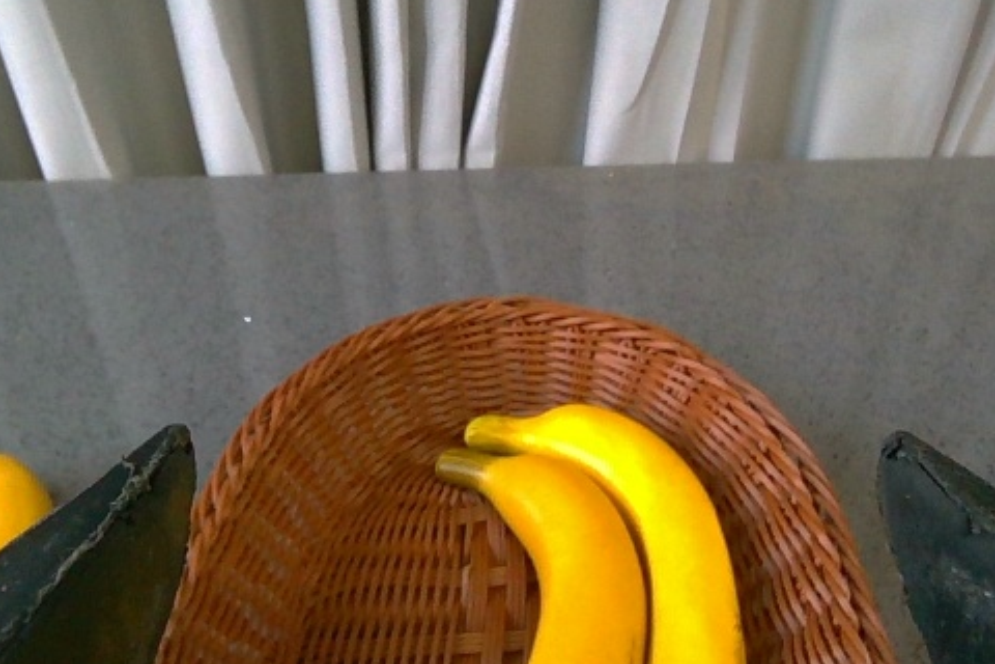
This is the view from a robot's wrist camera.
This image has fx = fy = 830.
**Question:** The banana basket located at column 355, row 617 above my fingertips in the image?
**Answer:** no

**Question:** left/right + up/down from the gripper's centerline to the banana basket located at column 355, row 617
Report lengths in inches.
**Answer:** 2.1 inches to the left; 8.5 inches down

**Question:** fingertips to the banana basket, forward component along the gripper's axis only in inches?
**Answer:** 5.5 inches

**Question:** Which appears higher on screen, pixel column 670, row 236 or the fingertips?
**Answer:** pixel column 670, row 236

